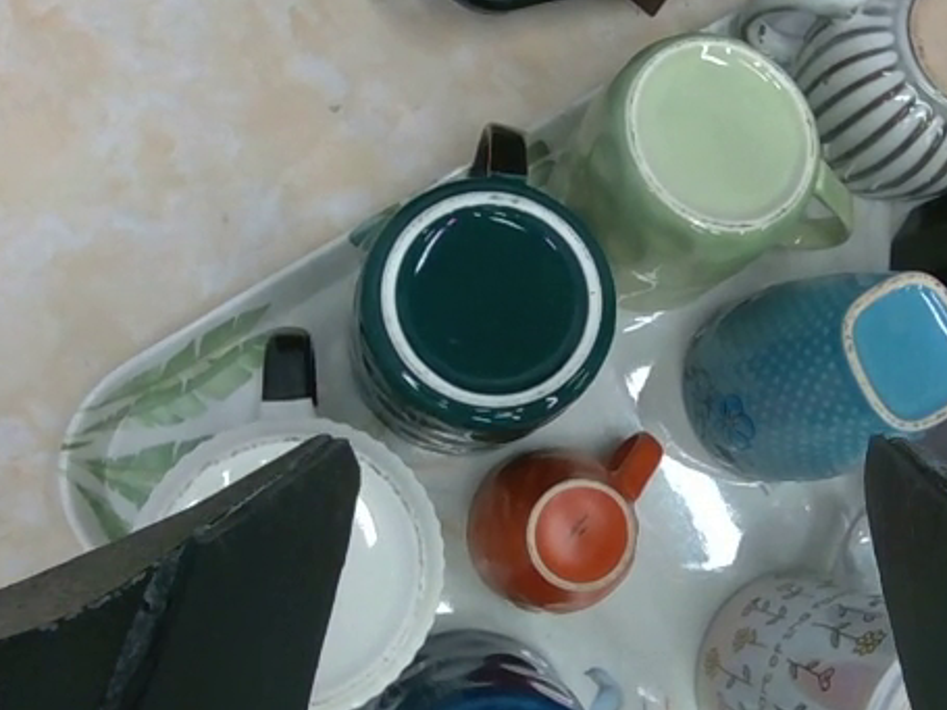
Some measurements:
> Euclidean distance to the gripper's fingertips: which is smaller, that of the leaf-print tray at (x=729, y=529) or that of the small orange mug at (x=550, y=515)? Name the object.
the small orange mug
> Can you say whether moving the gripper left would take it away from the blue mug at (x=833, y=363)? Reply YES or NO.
YES
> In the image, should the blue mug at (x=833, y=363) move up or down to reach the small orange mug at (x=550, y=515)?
down
